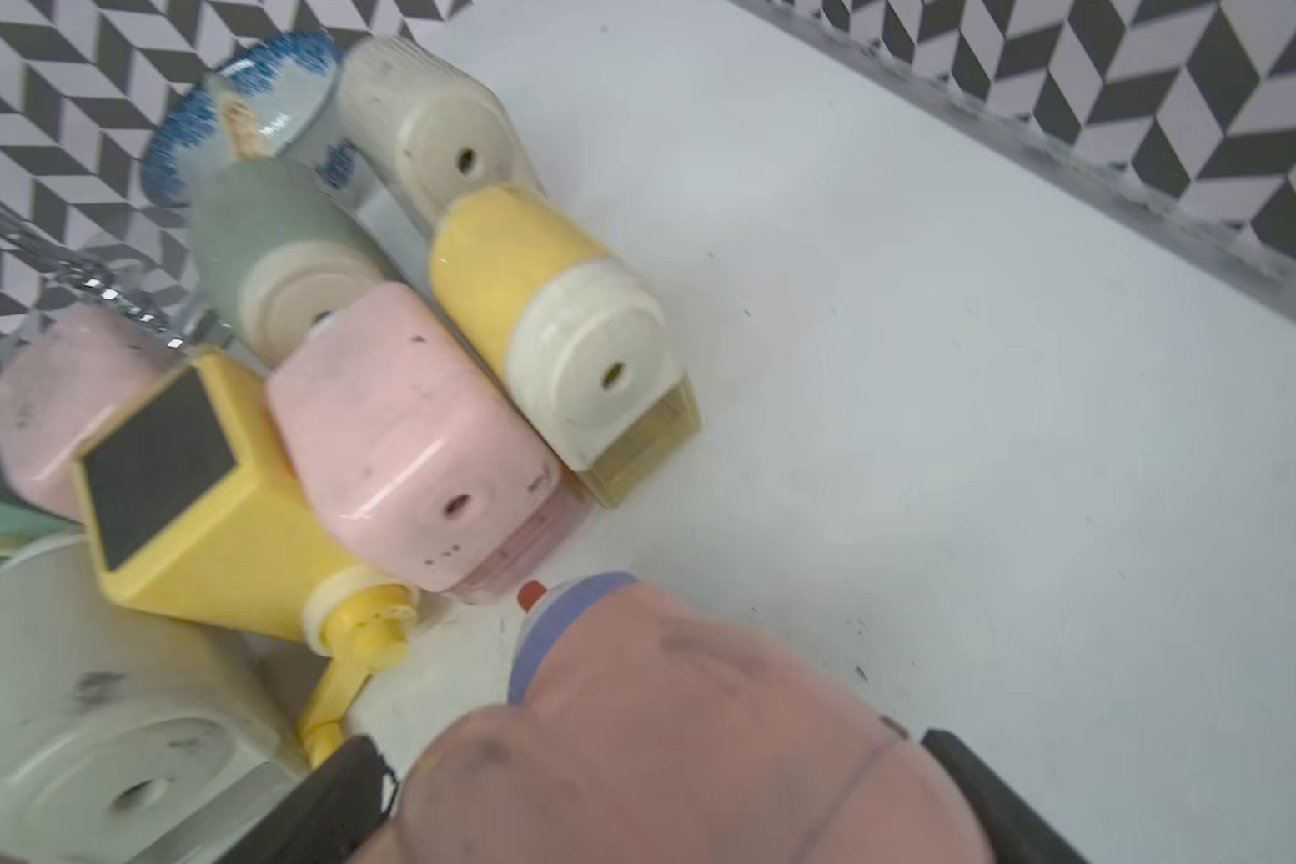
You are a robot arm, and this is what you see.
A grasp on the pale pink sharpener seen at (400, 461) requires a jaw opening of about 5.2 centimeters.
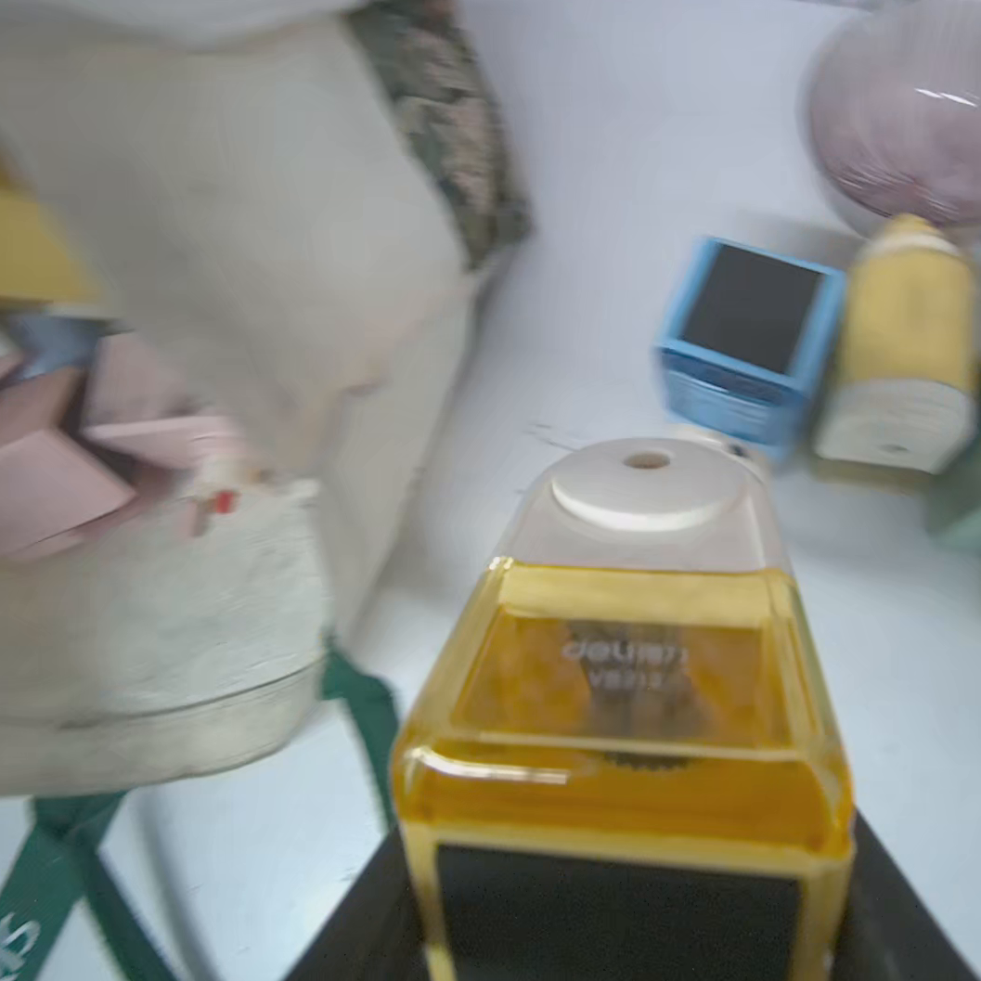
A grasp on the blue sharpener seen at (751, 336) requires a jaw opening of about 5.7 centimeters.
